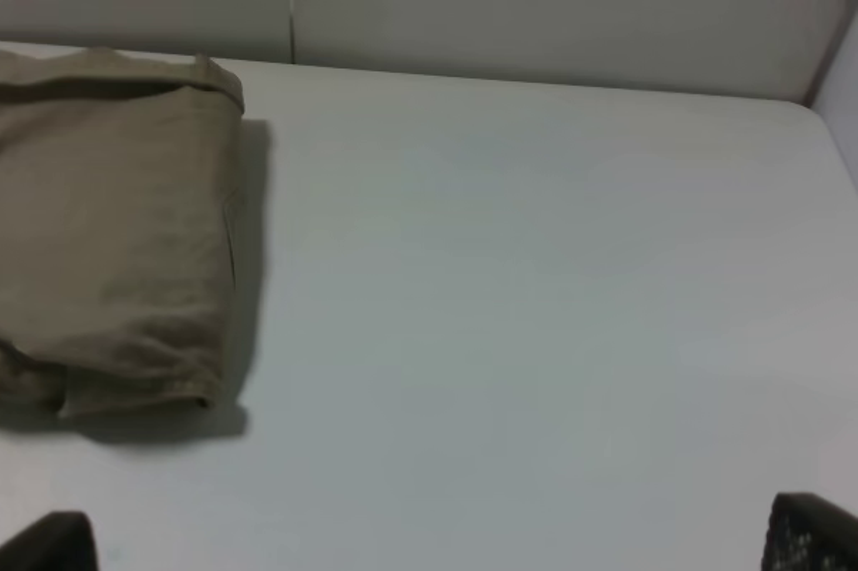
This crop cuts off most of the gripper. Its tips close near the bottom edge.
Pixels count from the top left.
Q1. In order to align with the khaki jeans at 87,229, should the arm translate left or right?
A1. left

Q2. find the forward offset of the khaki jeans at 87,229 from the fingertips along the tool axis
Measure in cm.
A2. 37.2

